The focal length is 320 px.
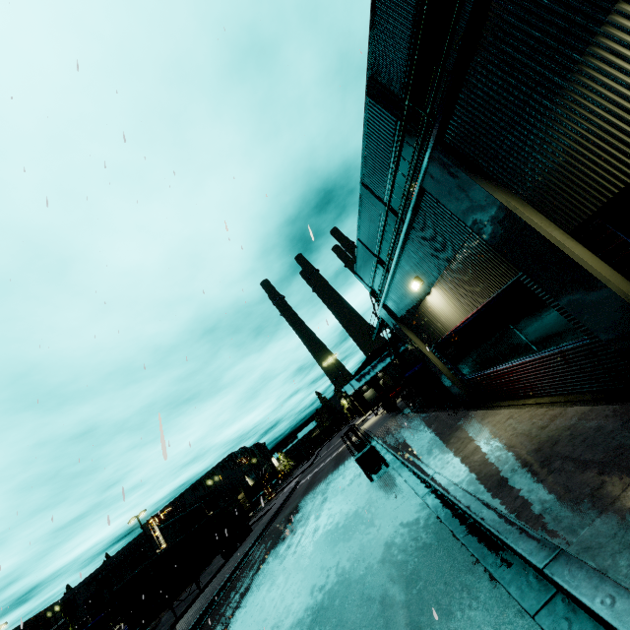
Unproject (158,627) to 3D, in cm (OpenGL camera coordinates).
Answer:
(-1133, -2270, -2288)

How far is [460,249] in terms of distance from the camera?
22.0 ft

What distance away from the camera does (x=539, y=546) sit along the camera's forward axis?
3.67 metres

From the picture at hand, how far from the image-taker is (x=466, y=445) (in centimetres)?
834

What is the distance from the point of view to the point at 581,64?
3.20 m

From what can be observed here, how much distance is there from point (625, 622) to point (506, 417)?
6020 mm

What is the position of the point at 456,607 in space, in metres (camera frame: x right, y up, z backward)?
(1.90, -3.93, -4.23)

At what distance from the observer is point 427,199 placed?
21.4 feet

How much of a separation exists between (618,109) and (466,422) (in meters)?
9.02

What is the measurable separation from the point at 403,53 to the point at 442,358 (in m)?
13.7

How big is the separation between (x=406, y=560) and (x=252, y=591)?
983 centimetres

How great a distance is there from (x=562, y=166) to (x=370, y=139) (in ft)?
61.3

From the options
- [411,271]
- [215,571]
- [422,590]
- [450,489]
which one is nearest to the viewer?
[422,590]

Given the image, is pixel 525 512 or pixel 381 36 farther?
pixel 381 36

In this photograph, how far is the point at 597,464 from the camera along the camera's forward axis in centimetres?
419

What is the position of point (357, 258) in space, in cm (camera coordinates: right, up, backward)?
(487, 644, -3584)

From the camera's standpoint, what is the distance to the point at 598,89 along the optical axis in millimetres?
3215

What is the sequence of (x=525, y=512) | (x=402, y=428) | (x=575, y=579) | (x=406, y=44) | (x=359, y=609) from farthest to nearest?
(x=402, y=428)
(x=406, y=44)
(x=359, y=609)
(x=525, y=512)
(x=575, y=579)

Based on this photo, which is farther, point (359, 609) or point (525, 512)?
point (359, 609)

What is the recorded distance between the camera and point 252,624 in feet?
30.5

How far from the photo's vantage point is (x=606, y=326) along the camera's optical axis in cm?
467

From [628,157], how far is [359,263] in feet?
109

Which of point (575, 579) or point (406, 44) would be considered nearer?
point (575, 579)
